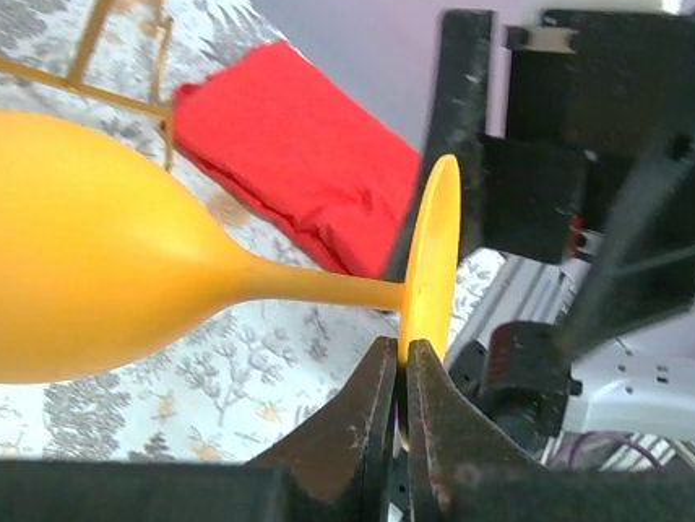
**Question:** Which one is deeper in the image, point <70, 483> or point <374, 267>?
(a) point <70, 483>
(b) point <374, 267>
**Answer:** (b)

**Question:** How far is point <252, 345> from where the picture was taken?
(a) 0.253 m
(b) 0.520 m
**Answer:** (b)

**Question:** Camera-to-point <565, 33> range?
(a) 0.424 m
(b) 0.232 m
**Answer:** (b)

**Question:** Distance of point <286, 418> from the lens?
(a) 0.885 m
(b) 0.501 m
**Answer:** (b)

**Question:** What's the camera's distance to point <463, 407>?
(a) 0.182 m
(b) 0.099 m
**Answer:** (b)

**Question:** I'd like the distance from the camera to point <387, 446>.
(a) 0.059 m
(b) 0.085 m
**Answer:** (b)

